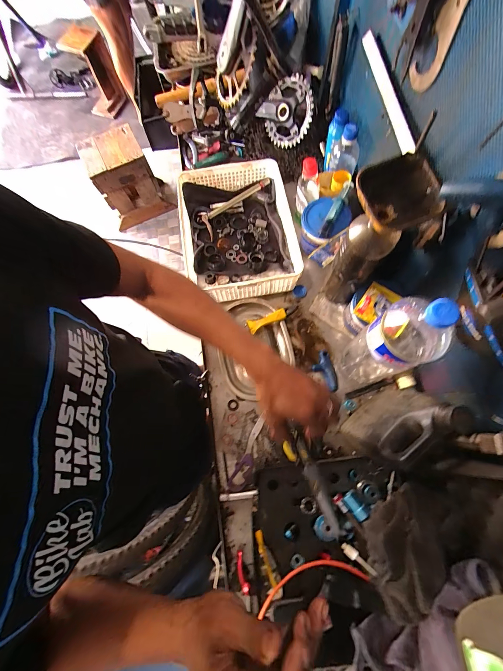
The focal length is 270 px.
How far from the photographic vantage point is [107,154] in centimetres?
137.7

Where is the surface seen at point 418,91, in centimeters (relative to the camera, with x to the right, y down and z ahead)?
(25.0, -36.6, 40.5)

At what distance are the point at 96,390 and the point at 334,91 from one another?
839 mm

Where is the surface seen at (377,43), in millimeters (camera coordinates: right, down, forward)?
(223, -519, 480)

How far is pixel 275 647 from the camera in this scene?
20.4 cm

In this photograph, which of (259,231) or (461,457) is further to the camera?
(259,231)

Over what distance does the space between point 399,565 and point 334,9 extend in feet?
3.576

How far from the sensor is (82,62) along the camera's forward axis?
1910 mm

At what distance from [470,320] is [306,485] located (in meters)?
0.360

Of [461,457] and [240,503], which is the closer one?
[461,457]

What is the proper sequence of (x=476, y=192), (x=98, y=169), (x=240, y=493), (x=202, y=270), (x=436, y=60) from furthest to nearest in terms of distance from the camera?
(x=98, y=169), (x=202, y=270), (x=240, y=493), (x=436, y=60), (x=476, y=192)

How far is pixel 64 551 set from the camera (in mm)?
213

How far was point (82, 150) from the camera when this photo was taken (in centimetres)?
143.8

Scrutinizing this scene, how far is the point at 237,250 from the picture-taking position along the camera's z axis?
0.667 m

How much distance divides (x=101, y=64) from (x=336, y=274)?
251.7cm

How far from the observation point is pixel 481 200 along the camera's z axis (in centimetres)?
26.4

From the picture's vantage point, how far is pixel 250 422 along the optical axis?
1.842 ft

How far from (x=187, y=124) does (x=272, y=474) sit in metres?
0.910

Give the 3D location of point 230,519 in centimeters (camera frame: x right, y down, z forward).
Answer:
(-4.0, 34.9, 51.2)

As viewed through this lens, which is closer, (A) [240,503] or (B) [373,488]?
(B) [373,488]

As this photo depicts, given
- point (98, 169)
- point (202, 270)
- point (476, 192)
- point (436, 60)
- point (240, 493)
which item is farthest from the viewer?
point (98, 169)

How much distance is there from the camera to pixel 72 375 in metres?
0.237

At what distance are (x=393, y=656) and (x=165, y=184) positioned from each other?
2.210 meters
